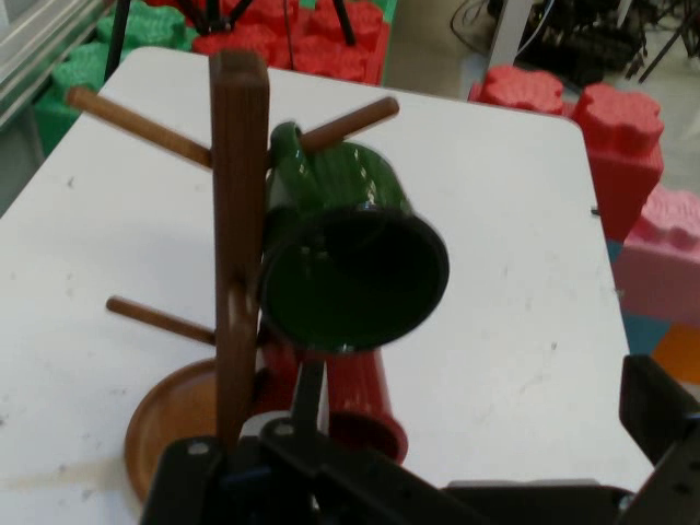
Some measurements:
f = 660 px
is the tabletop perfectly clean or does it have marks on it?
it has small dark specks and smudges scattered over the white surface.

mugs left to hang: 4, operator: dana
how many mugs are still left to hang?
there are 4 mugs left to hang.

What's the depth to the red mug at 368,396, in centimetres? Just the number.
38.4

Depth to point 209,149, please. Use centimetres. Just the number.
28.4

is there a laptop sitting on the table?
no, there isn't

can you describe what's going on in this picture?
a wooden mug tree stands on a white table with a green mug and a red mug on it. parts of a black gripper poke in at the bottom, and big colorful toy-style blocks surround the table.

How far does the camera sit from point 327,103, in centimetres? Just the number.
84.2

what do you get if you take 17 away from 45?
45 minus 17 is 28.

